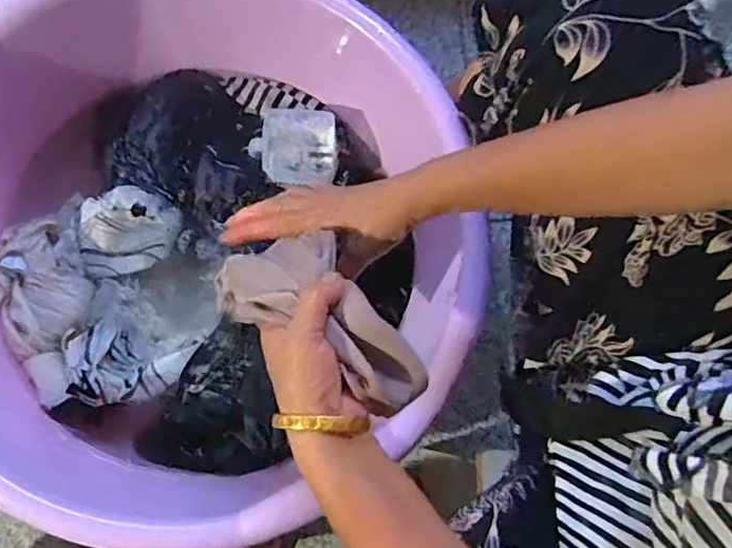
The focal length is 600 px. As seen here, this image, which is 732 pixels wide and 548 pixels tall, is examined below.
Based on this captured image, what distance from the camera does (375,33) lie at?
635 mm

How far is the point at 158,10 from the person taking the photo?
65.0cm

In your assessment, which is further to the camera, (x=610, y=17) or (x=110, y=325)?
(x=110, y=325)

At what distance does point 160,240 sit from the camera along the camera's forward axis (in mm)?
678

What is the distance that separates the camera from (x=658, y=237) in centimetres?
42.6

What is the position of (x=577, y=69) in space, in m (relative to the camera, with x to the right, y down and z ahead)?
(0.141, -0.137, 0.424)

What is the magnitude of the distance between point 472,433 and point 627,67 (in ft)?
1.558

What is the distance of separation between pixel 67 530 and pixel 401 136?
0.509m

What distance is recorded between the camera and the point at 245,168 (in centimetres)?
70.1

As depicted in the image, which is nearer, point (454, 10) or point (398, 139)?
point (398, 139)

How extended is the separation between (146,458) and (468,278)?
405 mm

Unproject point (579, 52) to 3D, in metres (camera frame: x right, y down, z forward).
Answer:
(0.142, -0.147, 0.421)

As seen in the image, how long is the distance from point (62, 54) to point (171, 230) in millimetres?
219

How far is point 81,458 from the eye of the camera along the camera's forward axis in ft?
1.818

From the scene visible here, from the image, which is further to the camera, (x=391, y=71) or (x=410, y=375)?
(x=391, y=71)

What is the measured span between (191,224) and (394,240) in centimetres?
32.9

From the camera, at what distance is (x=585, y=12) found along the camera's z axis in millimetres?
419

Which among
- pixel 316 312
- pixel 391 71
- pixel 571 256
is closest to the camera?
pixel 316 312

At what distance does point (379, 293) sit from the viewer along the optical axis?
68.3 cm

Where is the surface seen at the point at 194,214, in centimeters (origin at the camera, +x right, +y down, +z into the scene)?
(-20.0, -6.8, 68.8)

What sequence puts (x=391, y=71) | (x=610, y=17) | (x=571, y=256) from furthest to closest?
(x=391, y=71), (x=571, y=256), (x=610, y=17)

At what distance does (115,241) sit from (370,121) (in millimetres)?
324

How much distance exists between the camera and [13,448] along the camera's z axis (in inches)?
20.19
